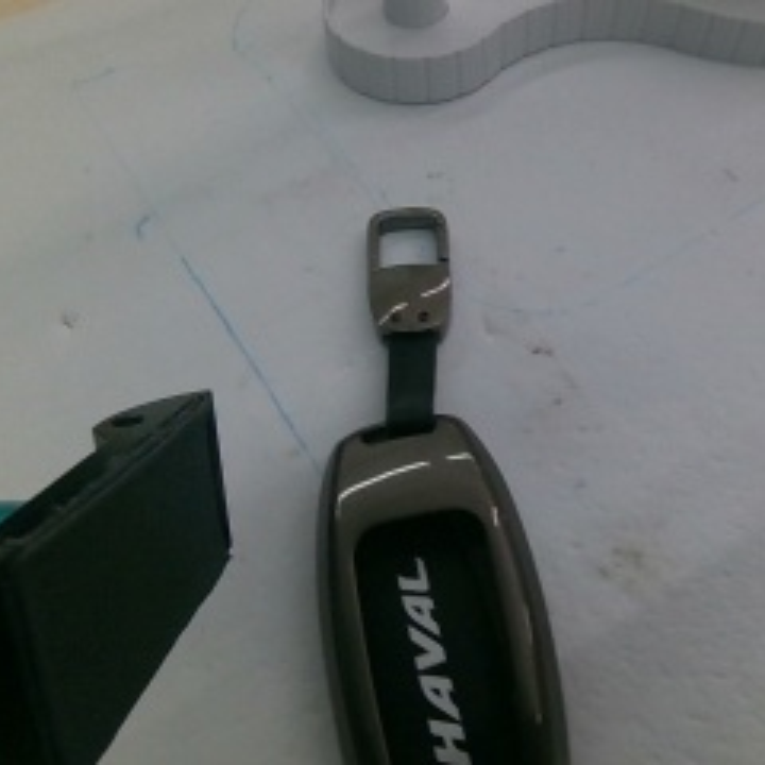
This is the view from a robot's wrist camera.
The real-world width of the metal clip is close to 1.9 cm.
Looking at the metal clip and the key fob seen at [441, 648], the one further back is the metal clip.
